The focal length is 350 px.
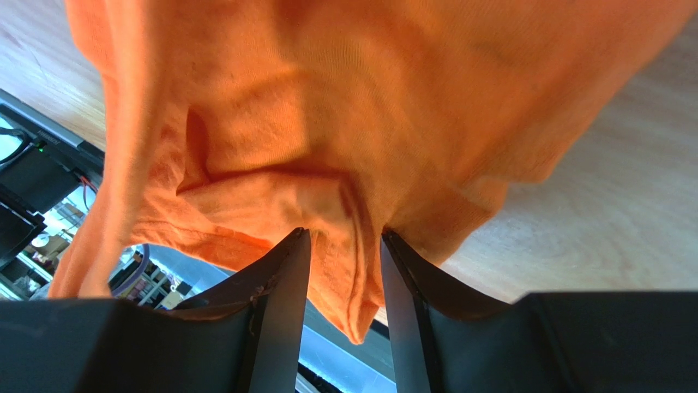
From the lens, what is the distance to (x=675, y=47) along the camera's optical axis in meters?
0.058

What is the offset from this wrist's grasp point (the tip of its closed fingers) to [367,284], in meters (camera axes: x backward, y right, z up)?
(-0.009, 0.011, -0.023)

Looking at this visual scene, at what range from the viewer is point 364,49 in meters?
0.087

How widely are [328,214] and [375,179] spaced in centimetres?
2.7

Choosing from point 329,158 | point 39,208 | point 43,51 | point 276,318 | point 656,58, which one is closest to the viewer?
point 656,58

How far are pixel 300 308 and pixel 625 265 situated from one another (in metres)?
0.099

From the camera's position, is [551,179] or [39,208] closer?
[551,179]

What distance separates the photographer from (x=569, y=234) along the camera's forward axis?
9.9 cm

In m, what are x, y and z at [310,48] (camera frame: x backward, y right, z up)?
(-0.096, -0.009, 0.040)

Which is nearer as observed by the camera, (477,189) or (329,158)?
(477,189)

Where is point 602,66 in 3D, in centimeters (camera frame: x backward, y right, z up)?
(-6.3, 4.7, 2.3)

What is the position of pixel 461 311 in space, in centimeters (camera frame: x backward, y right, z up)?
(-6.4, 2.1, -2.1)

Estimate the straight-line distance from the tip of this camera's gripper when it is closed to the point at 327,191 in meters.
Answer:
0.027

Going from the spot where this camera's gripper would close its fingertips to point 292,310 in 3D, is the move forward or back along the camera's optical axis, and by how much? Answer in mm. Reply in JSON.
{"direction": "back", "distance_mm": 42}

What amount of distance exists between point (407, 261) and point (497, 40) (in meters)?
0.062

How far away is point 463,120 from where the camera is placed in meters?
0.087

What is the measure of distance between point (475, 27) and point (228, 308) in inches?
2.92

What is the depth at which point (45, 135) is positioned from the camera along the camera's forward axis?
0.378 metres

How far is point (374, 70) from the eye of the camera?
3.53 inches

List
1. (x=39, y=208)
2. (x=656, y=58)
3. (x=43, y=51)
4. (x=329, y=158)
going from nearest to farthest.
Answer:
(x=656, y=58) → (x=329, y=158) → (x=43, y=51) → (x=39, y=208)

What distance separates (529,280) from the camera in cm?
12.5

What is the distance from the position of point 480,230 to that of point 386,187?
0.035 m

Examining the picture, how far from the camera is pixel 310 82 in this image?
0.346 feet

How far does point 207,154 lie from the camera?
0.532ft

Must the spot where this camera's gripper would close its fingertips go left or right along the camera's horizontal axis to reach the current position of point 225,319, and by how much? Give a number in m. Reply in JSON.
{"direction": "left", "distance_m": 0.017}

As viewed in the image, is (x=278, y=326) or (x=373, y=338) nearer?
(x=278, y=326)

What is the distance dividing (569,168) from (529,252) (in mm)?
39
